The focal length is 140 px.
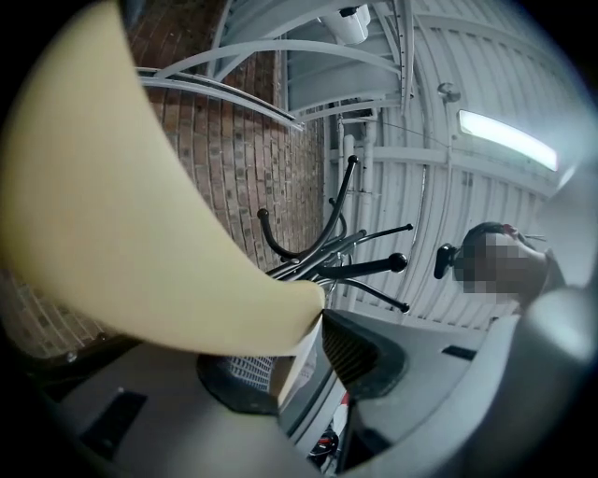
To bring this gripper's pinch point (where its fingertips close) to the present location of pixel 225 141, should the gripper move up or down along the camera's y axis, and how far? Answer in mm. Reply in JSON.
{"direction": "up", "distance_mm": 475}

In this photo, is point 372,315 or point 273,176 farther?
point 372,315

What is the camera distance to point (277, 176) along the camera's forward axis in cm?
78.2

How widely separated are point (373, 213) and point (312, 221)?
74.0 cm

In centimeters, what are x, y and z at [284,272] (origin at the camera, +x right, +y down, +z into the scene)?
(-2.1, 3.9, 17.6)

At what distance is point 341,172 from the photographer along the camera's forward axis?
44.62 inches

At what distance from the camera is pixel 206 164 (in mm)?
446

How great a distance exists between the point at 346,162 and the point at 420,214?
942mm

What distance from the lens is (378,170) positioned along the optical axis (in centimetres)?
129.2

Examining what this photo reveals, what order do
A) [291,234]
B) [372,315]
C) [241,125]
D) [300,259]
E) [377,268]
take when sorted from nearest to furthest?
[377,268]
[300,259]
[241,125]
[291,234]
[372,315]

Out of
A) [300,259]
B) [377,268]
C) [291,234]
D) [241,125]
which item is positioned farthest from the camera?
[291,234]

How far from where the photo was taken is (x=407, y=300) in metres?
1.449

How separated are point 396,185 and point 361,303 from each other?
157.4 centimetres

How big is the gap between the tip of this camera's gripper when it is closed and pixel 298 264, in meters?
0.087

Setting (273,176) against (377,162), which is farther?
(377,162)

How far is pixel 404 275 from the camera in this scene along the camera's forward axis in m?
1.423

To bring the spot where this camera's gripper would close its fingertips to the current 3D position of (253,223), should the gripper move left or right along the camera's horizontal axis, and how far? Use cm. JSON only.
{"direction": "left", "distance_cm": 25.4}

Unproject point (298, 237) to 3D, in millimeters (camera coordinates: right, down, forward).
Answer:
(-20, -29, 1094)

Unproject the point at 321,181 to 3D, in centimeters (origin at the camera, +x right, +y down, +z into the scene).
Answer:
(19.7, -56.8, 126.9)

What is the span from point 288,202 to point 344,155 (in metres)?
0.675

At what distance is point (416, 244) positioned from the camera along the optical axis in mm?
1266

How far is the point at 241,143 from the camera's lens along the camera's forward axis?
21.32 inches

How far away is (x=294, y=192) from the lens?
0.956 metres

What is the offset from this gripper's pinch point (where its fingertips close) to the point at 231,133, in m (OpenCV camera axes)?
(-0.310, -0.524, 0.376)

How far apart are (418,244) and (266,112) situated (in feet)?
5.612

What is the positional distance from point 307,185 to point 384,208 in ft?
2.967

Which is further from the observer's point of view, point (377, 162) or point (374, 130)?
point (377, 162)
